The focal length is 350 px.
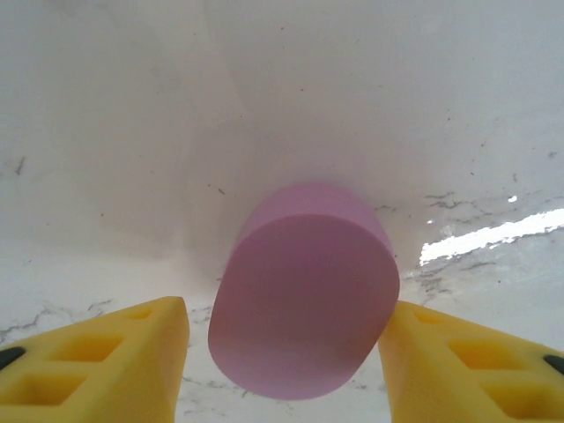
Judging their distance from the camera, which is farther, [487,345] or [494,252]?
[494,252]

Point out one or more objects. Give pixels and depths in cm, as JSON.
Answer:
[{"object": "marble tabletop", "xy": [106, 132], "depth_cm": 9.2}]

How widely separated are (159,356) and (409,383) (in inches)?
2.20

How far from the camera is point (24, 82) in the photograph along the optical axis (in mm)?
88

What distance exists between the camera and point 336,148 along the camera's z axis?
8.9cm

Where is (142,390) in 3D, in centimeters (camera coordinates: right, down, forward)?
(-2.8, 3.7, 7.1)

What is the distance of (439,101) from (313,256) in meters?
0.048

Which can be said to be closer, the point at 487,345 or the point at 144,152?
the point at 487,345

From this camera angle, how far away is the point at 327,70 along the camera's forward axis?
0.265 ft

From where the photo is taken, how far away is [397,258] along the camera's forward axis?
10.1 centimetres

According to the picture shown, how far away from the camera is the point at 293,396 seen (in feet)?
0.301

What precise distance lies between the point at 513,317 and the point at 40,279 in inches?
6.09

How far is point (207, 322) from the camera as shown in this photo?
0.386 ft

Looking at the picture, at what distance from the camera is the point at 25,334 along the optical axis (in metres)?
0.128

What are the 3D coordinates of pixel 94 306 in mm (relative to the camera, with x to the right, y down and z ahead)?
(-64, 33, 119)

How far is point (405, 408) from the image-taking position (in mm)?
75

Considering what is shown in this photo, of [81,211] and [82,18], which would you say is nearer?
[82,18]

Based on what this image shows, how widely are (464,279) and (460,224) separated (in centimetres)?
1.9
